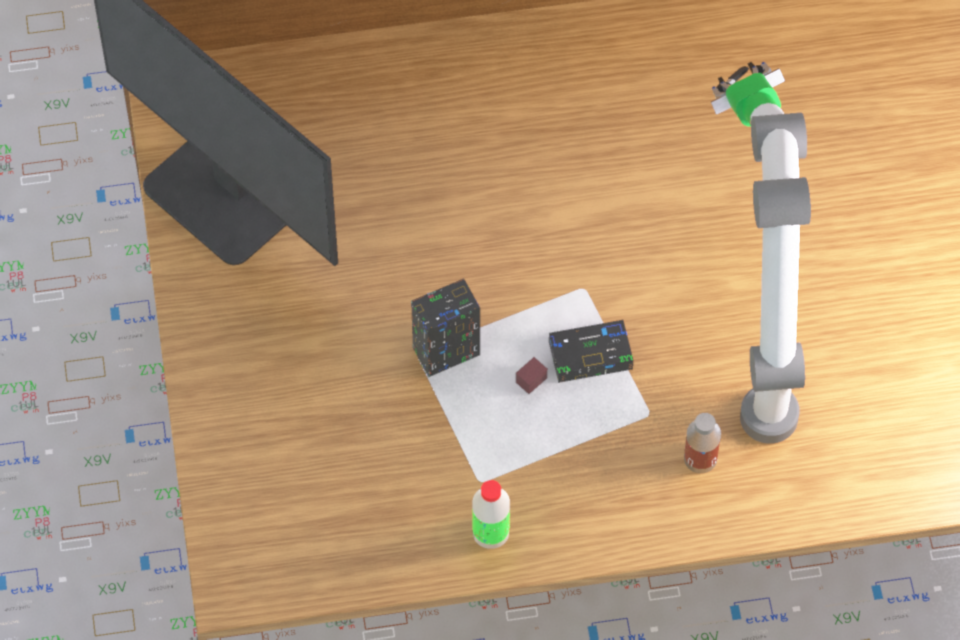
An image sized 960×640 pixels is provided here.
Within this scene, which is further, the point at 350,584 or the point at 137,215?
the point at 137,215

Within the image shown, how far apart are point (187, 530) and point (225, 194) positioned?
0.575 metres

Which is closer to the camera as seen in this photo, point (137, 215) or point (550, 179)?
point (550, 179)

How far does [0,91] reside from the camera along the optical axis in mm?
6420

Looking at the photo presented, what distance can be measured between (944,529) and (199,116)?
1.283 m

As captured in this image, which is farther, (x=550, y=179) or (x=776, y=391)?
(x=550, y=179)

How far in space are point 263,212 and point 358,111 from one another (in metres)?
0.240

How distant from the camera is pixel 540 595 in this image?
5.939 m

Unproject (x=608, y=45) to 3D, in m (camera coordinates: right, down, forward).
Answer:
(0.206, -0.441, 5.586)

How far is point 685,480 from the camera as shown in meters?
5.219

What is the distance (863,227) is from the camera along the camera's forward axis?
5.426 m

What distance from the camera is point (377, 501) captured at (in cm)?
520.2

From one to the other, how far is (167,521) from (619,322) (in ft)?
3.548

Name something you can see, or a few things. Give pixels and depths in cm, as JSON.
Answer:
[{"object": "monitor", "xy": [226, 146], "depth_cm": 528.3}, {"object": "block", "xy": [531, 375], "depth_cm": 526.5}]

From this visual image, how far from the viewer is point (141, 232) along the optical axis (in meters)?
6.278

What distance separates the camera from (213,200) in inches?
214.08

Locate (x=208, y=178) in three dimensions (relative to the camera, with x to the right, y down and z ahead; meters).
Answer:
(-0.426, -0.222, 5.457)

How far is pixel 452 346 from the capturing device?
5248 millimetres
